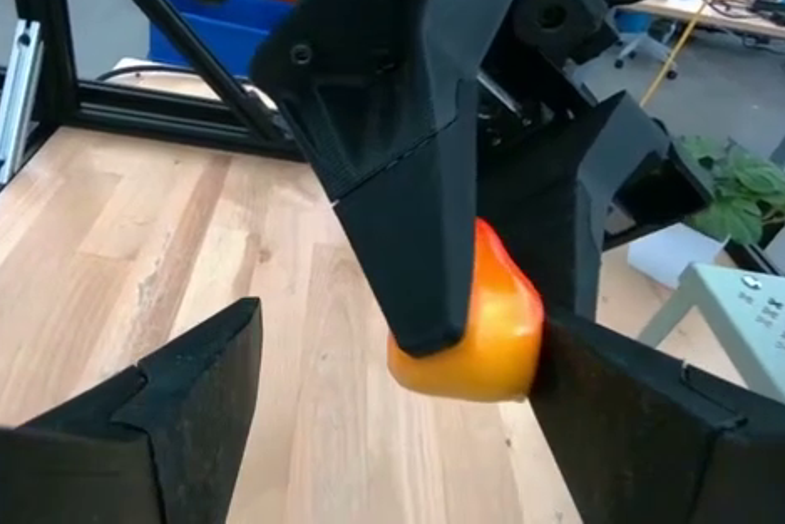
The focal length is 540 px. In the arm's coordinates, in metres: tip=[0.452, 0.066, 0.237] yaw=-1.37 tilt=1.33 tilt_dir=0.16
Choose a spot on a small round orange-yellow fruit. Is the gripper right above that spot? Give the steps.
Small round orange-yellow fruit: at (484, 370)
Where the gripper would land: (387, 319)
Error right in the picture ≈ 0.014 m
Error up in the picture ≈ -0.015 m
Picture right, in the arm's axes = (cos(yaw), sin(yaw)) = (cos(-1.37), sin(-1.37)) = (0.199, -0.980)
Picture up, in the arm's axes = (-sin(yaw), cos(yaw)) = (0.980, 0.199)
Move = error right × picture right + error up × picture up = 0.014 × (0.199, -0.980) + (-0.015) × (0.980, 0.199) = (-0.012, -0.017) m
Target = tip + move = (0.452, 0.066) + (-0.012, -0.017) = (0.440, 0.049) m
Distance to move = √((-0.012)² + (-0.017)²) = 0.021 m
Lined up (within 0.02 m)? 0.021 ≥ 0.02, so no
